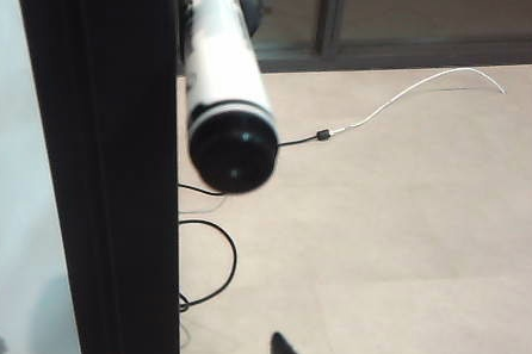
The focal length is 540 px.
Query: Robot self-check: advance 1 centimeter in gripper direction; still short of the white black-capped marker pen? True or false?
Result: True.
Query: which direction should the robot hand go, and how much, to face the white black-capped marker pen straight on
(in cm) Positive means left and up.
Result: (-1.4, 4.0)
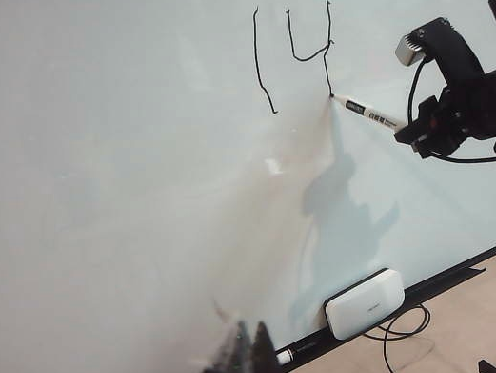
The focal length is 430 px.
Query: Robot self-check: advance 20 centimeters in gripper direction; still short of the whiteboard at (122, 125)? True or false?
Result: True.
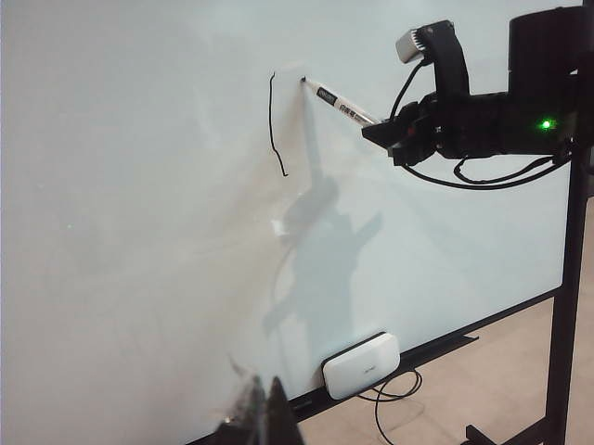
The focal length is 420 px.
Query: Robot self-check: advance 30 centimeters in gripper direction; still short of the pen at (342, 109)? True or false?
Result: True.
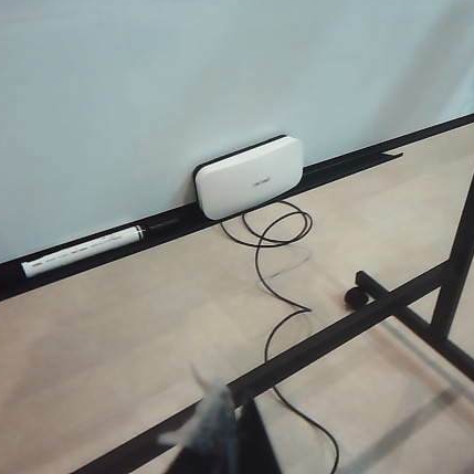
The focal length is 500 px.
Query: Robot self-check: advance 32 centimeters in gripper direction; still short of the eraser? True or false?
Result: True.
